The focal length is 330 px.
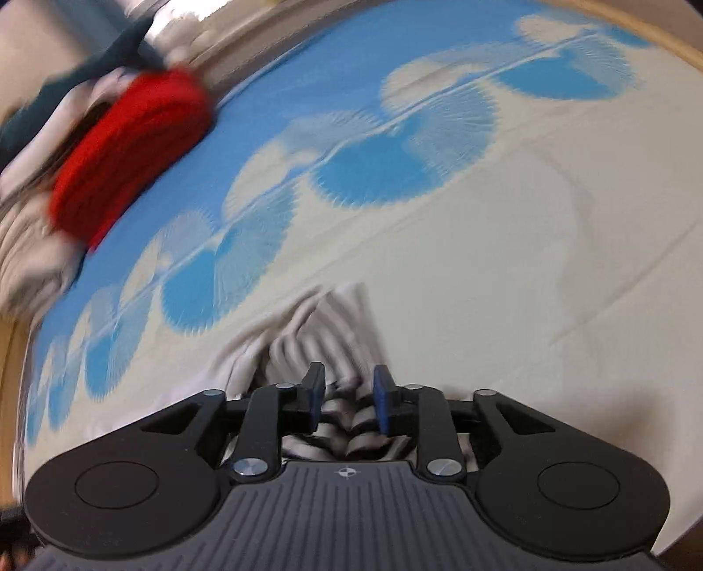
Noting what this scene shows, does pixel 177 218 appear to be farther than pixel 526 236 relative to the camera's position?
Yes

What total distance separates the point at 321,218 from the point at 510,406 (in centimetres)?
30.7

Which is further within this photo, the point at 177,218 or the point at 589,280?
the point at 177,218

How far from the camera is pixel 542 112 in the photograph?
0.29 meters

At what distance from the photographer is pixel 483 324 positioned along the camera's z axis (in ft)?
0.73

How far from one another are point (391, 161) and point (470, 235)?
0.14 meters

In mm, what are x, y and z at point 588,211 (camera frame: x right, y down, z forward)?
(199, -71, 216)

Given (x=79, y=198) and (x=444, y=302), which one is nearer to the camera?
(x=444, y=302)

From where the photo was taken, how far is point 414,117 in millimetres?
373

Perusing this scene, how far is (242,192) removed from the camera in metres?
0.47

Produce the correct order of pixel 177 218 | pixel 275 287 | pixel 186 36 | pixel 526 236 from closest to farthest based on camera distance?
1. pixel 526 236
2. pixel 275 287
3. pixel 177 218
4. pixel 186 36

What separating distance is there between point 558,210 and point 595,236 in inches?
1.57

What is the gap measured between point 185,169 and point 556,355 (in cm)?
80.6

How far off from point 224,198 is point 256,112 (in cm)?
29.3

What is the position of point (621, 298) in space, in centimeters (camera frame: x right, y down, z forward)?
(19.4, 0.2, 17.6)

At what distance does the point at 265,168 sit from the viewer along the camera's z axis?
47.3 cm

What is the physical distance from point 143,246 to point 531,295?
68.7 cm

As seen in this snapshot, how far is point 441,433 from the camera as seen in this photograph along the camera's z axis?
71 mm

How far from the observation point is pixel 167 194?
661 millimetres

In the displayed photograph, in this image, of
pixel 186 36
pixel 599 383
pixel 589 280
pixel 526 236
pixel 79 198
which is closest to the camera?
pixel 599 383

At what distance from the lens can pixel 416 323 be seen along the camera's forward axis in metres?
0.25

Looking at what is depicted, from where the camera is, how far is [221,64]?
3.148 feet

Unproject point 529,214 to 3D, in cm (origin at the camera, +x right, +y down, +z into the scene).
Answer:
(15.1, -6.8, 24.2)
